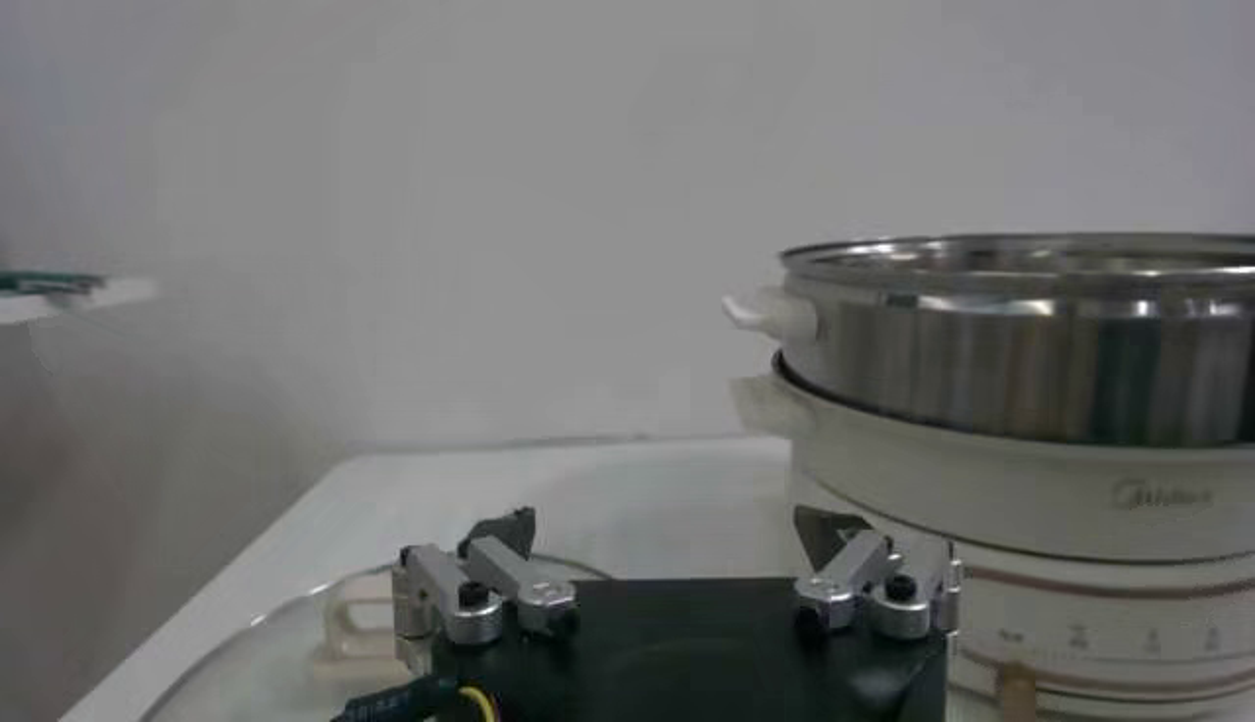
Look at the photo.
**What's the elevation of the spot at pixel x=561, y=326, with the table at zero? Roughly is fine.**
130 millimeters

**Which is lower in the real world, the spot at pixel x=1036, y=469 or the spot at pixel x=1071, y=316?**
The spot at pixel x=1036, y=469

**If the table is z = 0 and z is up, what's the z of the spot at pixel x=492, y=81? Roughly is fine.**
369 millimeters

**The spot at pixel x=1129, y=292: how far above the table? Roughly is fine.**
215 millimeters

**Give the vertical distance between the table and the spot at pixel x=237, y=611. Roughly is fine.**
0 millimeters

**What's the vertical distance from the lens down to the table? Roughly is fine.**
257 millimeters

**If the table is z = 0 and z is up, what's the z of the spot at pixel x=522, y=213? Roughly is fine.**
245 millimeters

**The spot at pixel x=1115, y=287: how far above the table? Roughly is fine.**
217 millimeters

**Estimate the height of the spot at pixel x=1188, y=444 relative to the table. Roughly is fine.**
154 millimeters

